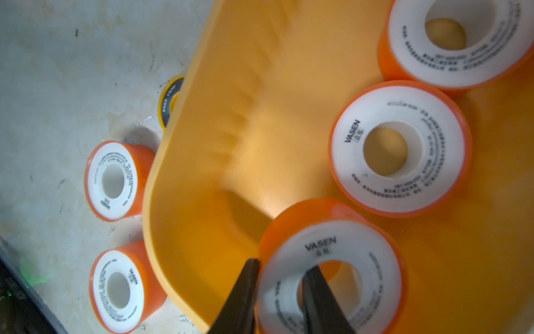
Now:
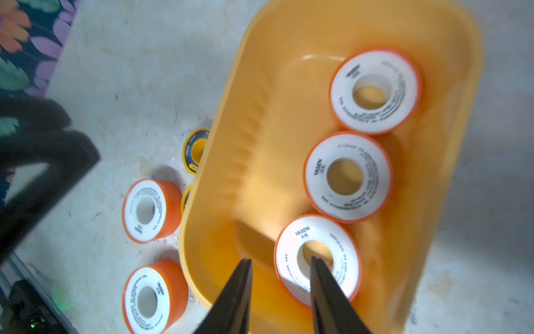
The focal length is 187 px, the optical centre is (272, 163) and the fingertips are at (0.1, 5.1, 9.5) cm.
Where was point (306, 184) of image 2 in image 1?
[331, 153]
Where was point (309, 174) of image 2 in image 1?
[338, 140]
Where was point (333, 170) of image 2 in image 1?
[372, 137]
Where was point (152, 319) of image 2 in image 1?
[124, 310]
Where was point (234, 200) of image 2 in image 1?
[228, 164]
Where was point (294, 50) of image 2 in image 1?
out of view
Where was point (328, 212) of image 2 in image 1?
[357, 197]
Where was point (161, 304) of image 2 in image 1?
[134, 295]
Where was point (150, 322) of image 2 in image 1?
[122, 313]
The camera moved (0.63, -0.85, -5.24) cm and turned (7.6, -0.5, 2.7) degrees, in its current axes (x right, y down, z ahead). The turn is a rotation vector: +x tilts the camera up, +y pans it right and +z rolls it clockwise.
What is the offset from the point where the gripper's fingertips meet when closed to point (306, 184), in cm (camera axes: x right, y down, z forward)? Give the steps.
Match in image 1: (331, 153)
Lens distortion: small
With the camera's turn undone = (331, 153) rotated by (-7.6, 0.5, -2.7) degrees = (333, 175)
Disparity in x = 333 - 306 = 27 px
Pixels from centre = 333 - 272 = 61 px
Depth = (focal length · move right - pixels from centre · move ahead) / disparity = (187 · 0.63 - 61 · (-5.24)) / 27 = (117.81 - (-319.64)) / 27 = 437.45 / 27 = 16.2 cm
Right of the camera = (x - centre x) · depth / focal length = (306 - 272) · 16.2 / 187 = 2.9 cm
Down from the camera = (y - centre y) · depth / focal length = (184 - 163) · 16.2 / 187 = 1.8 cm
Offset = (right, down, depth) - fingertips = (2.9, 1.8, 16.2) - (0.1, 5.1, 9.5) = (2.8, -3.3, 6.7) cm
Between the fingers? no
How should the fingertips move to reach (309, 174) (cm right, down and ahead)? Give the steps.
Match in image 1: (338, 140)
Lens distortion: small
With the camera's turn undone = (338, 140) rotated by (-7.6, 0.5, -2.7) degrees = (339, 162)
Disparity in x = 339 - 309 = 30 px
Pixels from centre = 339 - 272 = 67 px
Depth = (focal length · move right - pixels from centre · move ahead) / disparity = (187 · 0.63 - 67 · (-5.24)) / 30 = (117.81 - (-351.08)) / 30 = 468.89 / 30 = 15.6 cm
Right of the camera = (x - centre x) · depth / focal length = (309 - 272) · 15.6 / 187 = 3.1 cm
Down from the camera = (y - centre y) · depth / focal length = (174 - 163) · 15.6 / 187 = 0.9 cm
Offset = (right, down, depth) - fingertips = (3.1, 0.9, 15.6) - (0.1, 5.1, 9.5) = (3.0, -4.2, 6.1) cm
Between the fingers? no
